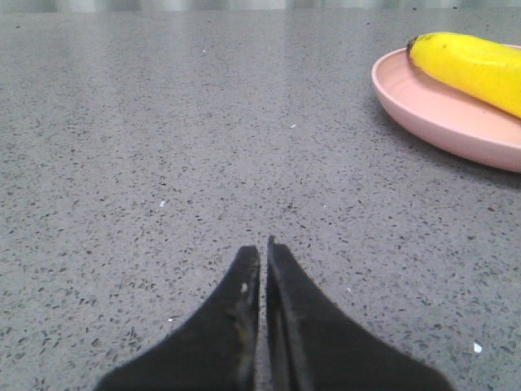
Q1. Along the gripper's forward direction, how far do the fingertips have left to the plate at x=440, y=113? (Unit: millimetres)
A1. 197 millimetres

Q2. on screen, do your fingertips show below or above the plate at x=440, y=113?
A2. below

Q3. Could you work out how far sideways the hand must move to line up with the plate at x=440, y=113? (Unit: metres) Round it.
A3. right: 0.13 metres

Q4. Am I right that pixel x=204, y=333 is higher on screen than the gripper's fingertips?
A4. no

